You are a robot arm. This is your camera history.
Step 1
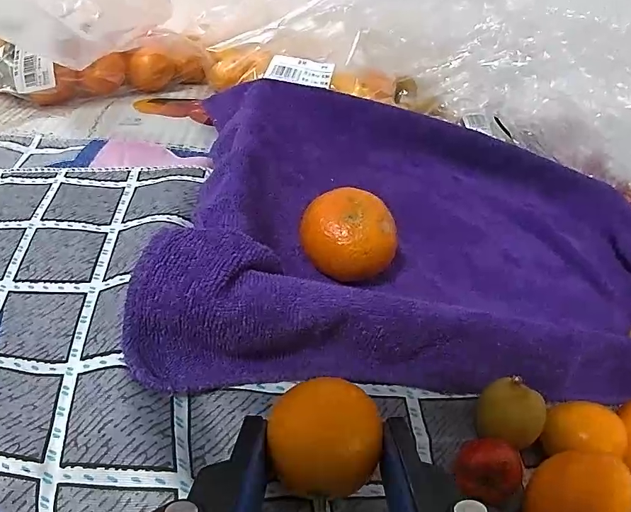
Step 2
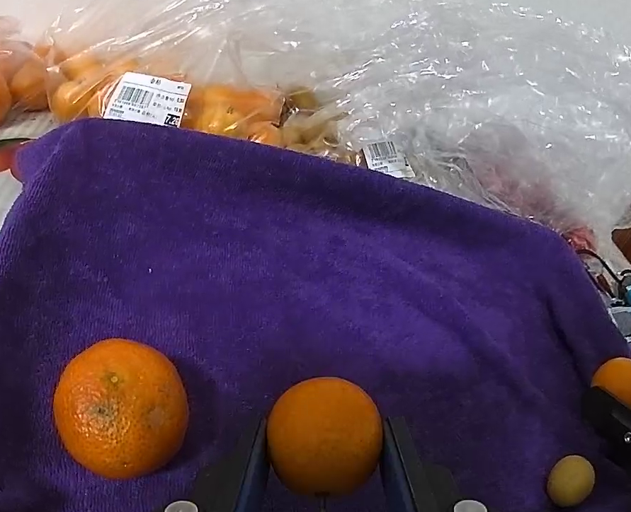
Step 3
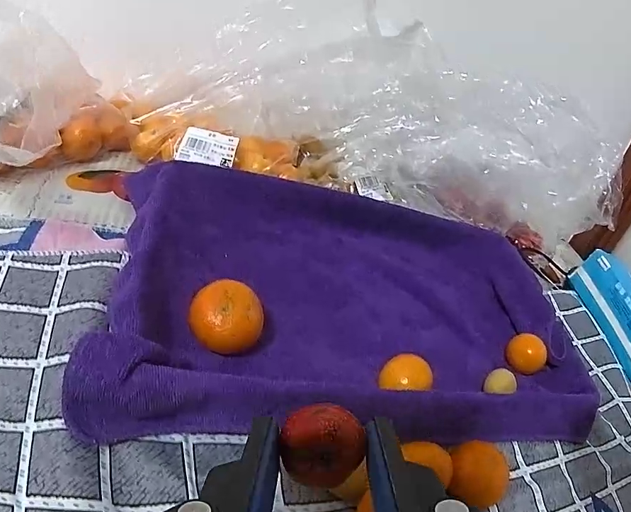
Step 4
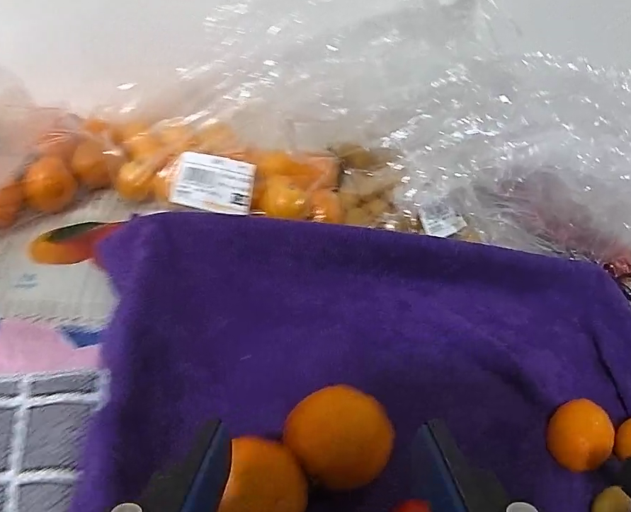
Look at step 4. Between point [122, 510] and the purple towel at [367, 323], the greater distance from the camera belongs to the purple towel at [367, 323].
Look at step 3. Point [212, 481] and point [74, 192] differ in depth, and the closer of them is point [212, 481].
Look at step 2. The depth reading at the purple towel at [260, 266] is 20.5 centimetres.
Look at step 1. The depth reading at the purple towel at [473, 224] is 26.4 centimetres.
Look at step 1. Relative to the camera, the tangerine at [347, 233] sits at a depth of 17.4 centimetres.
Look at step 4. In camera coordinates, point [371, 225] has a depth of 28.8 centimetres.
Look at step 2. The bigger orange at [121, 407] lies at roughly 10.2 centimetres from the camera.
